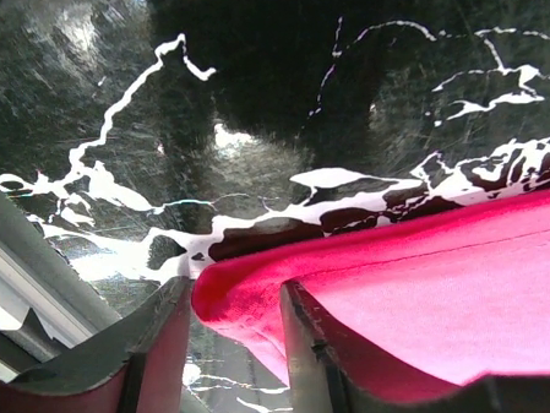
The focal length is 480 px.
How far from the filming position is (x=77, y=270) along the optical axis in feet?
0.475

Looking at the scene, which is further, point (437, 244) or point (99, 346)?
point (437, 244)

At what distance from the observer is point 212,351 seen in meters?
0.183

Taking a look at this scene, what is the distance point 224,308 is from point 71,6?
88 mm

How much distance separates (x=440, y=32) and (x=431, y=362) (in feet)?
0.429

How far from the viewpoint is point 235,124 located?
105mm

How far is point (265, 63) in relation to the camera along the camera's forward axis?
9.4 centimetres

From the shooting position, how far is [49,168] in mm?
115

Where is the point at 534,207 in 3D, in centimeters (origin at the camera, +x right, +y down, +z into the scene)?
(6.1, 0.0, 11.7)

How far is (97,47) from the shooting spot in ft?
0.301

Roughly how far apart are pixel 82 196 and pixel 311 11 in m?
0.074

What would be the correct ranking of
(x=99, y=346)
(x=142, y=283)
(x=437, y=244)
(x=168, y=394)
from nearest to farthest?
(x=99, y=346)
(x=168, y=394)
(x=437, y=244)
(x=142, y=283)

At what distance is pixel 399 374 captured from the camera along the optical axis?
7.8 centimetres

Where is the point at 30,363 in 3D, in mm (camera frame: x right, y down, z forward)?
(-104, 67, 192)

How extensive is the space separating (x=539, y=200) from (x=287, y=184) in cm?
6.0

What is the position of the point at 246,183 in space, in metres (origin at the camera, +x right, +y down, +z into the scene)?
(-0.007, -0.006, 0.117)

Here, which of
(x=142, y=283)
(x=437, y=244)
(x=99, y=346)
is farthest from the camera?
(x=142, y=283)

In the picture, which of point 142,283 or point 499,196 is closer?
point 499,196

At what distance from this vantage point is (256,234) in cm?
13.1

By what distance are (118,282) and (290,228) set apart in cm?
6.1

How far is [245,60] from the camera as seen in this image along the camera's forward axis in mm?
94

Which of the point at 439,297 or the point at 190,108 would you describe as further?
the point at 439,297
